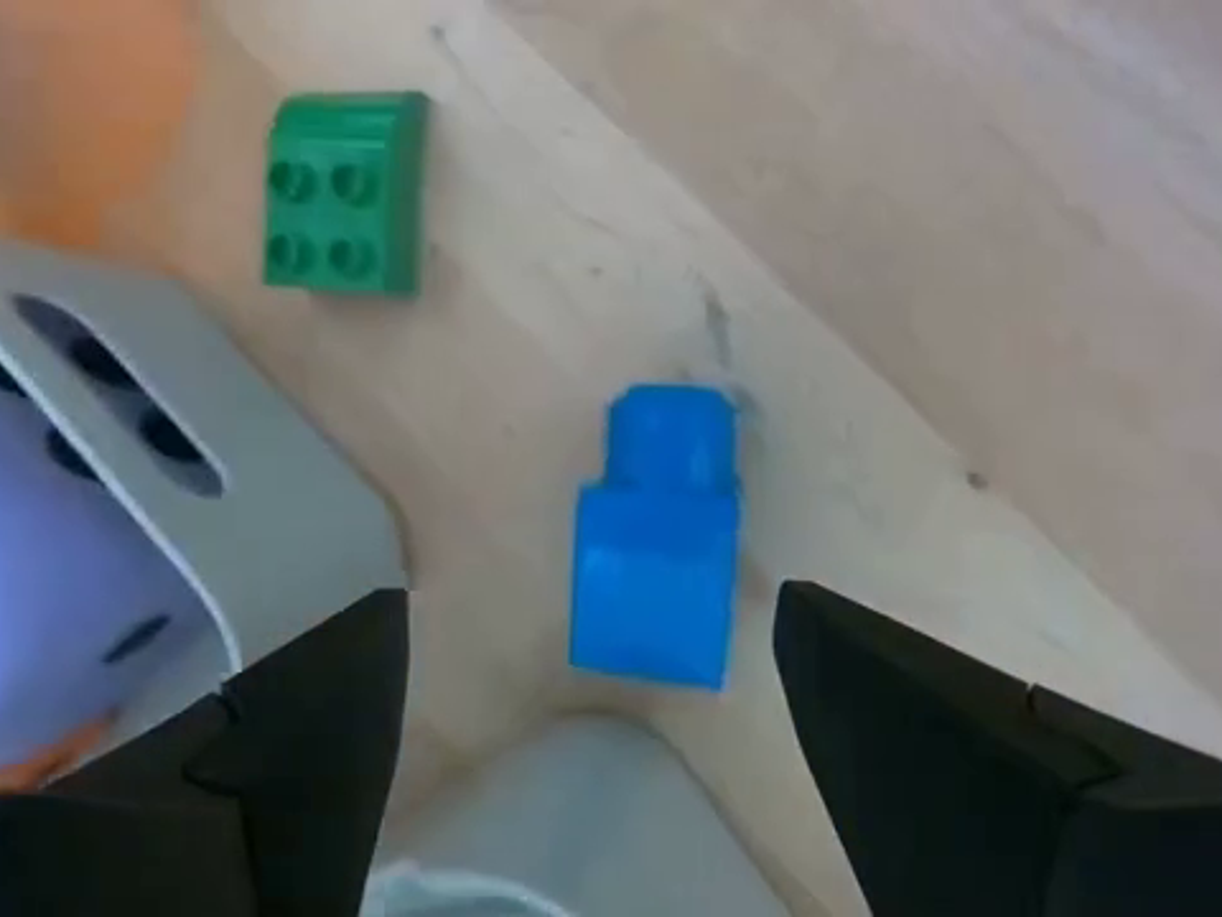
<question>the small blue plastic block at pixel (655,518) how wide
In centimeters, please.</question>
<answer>Probably around 3.1 centimeters.</answer>
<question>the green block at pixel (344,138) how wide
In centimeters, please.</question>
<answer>Probably around 3.4 centimeters.</answer>
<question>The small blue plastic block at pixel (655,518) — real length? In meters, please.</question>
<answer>0.058 meters end to end.</answer>
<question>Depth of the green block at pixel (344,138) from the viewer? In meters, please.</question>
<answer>Around 0.182 meters.</answer>
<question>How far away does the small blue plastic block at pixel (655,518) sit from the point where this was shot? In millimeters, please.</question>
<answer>158 millimeters, roughly.</answer>
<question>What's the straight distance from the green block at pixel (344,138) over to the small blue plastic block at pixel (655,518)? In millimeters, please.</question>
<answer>About 107 millimeters apart.</answer>
